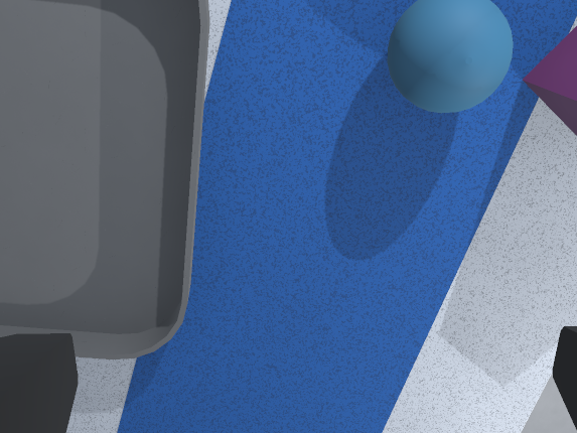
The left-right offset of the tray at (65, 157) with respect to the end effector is 0.13 m left.
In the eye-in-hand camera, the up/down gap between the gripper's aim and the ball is 0.02 m up.
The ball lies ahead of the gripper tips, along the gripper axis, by 0.23 m.
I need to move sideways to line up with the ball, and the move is 0.09 m right.
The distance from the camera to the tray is 0.39 m.
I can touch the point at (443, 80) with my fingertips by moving 0.09 m right, 0.00 m up and 0.24 m forward.
